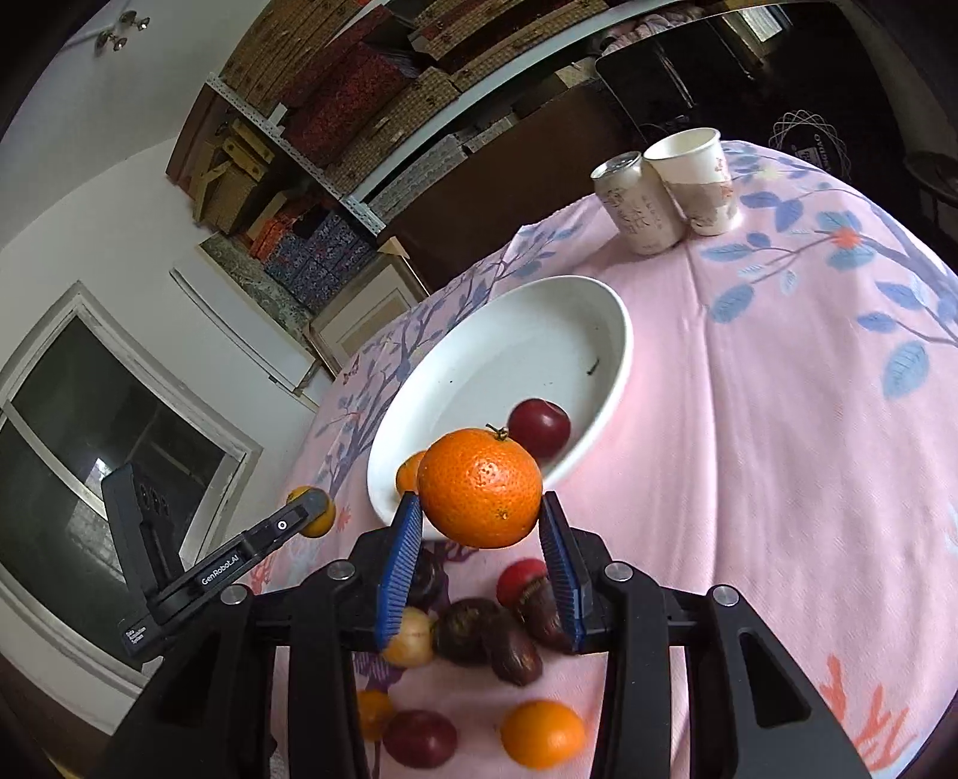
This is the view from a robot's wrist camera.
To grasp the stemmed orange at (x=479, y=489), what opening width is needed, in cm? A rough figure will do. 4 centimetres
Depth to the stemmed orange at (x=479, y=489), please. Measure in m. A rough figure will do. 0.11 metres
